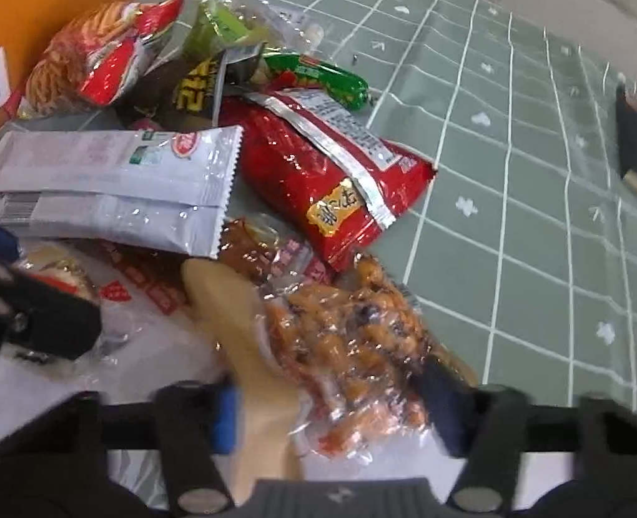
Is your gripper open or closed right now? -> It's open.
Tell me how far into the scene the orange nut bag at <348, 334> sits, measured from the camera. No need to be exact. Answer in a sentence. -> The camera is separated from the orange nut bag at <348, 334> by 16cm.
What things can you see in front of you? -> I see a pile of packaged snacks in red, white, green, black and clear wrappers, a tan wooden-looking object, and a green cloth with white grid lines and flowers.
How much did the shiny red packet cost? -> I can't tell from the photo.
